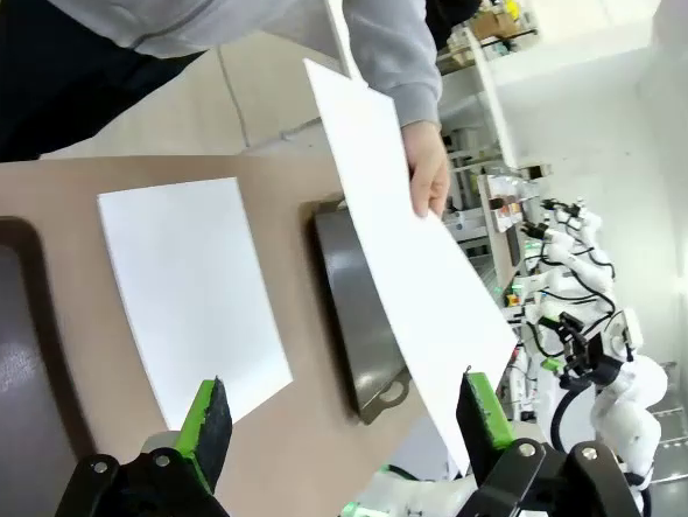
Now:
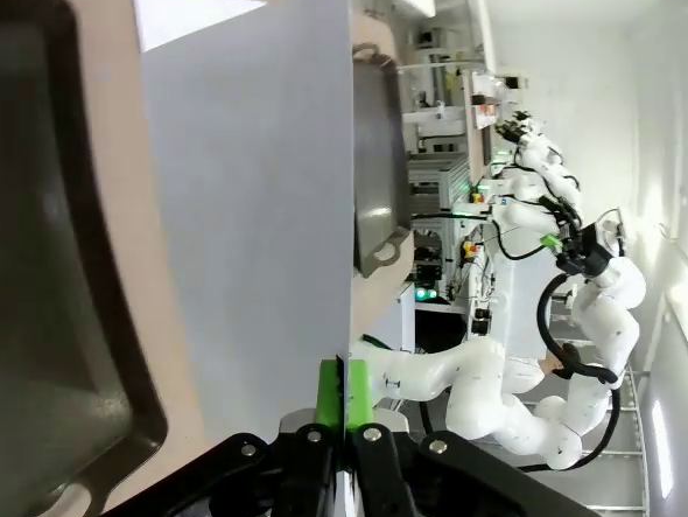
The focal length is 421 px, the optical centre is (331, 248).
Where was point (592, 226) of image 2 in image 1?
[598, 336]
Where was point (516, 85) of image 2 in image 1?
[539, 174]
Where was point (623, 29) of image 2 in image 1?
[634, 91]
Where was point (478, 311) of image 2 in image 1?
[523, 413]
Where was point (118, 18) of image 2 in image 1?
[80, 228]
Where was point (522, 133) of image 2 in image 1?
[546, 227]
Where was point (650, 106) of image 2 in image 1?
[673, 164]
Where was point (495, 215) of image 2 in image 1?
[528, 316]
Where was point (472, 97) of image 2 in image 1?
[490, 201]
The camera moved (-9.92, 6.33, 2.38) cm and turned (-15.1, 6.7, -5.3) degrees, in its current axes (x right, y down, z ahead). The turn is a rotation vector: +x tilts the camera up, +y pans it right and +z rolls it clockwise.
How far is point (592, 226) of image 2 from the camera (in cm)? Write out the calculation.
Match in image 1: (598, 336)
Lens distortion: too large to triangulate
Depth by eye ≈ 67.7 cm
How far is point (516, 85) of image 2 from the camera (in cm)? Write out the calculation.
Match in image 1: (539, 174)
Lens distortion: too large to triangulate
Depth by eye ≈ 389.8 cm
